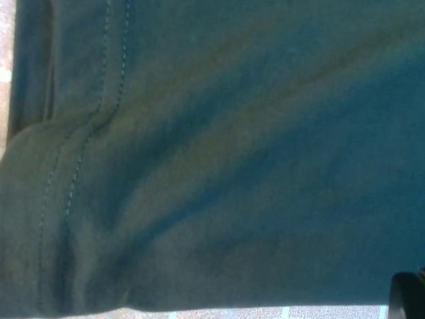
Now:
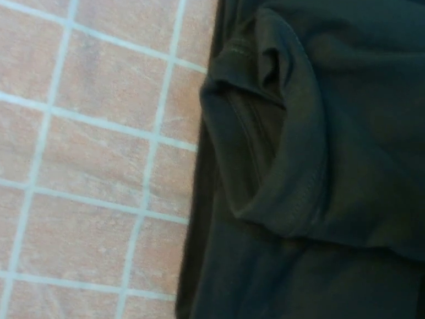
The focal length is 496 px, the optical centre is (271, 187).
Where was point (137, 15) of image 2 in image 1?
out of view
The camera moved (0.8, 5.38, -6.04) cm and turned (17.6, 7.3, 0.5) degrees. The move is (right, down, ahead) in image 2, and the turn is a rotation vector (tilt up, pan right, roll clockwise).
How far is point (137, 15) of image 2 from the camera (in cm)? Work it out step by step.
Same point in image 1: out of view, so can't triangulate
Estimated depth ~ 24.0 cm
